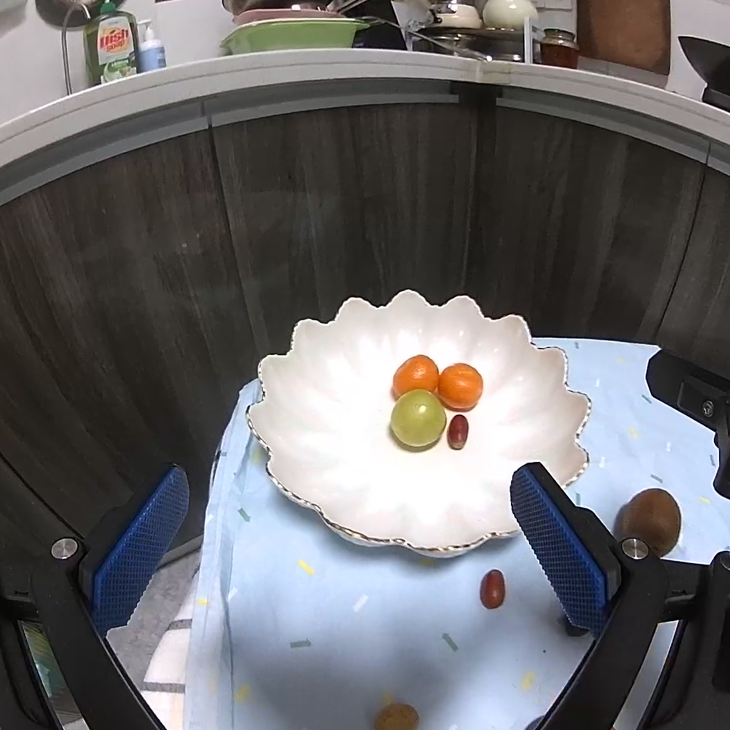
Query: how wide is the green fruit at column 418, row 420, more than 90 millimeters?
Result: No
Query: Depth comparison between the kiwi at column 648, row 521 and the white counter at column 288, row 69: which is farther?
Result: The white counter
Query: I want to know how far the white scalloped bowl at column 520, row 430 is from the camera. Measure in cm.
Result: 34.0 centimeters
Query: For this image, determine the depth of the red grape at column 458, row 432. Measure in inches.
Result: 13.1 inches
